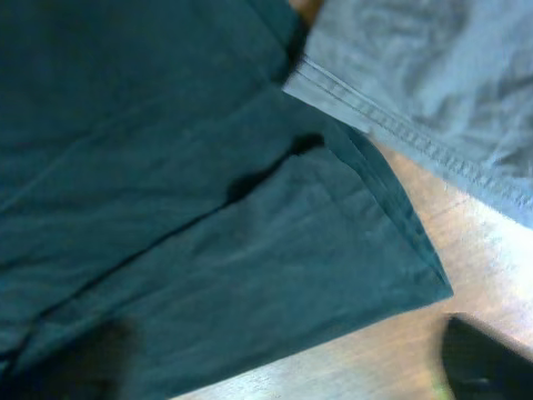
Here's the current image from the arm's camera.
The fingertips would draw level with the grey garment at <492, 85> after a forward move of 13.4 centimeters.
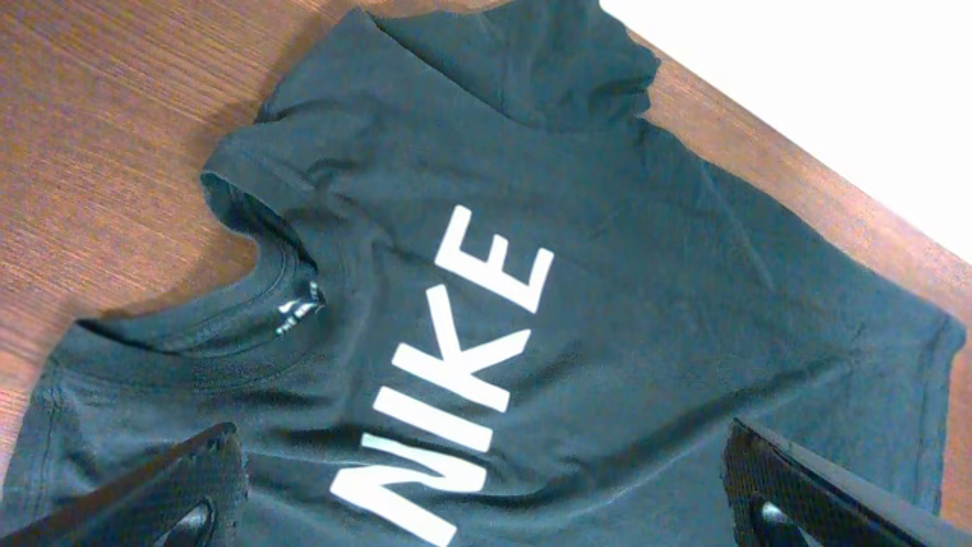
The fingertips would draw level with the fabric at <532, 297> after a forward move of 24.3 centimeters.
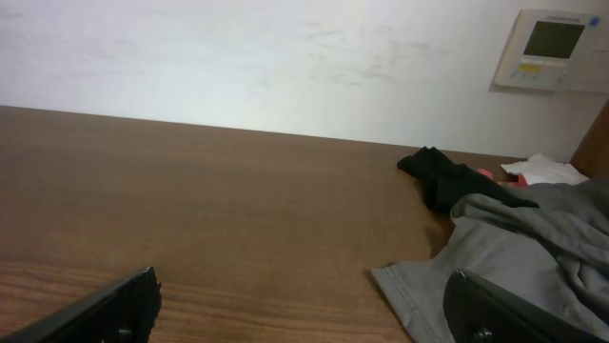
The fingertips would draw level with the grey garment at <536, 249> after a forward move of 17.0 centimeters.
